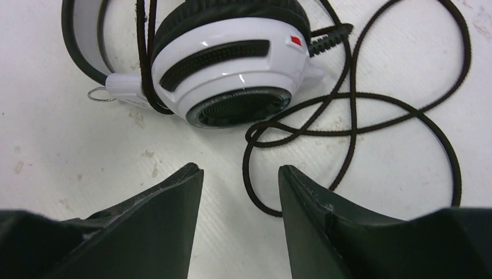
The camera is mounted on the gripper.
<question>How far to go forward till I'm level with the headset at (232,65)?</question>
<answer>2.5 cm.</answer>
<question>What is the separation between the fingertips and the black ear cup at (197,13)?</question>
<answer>8.6 cm.</answer>
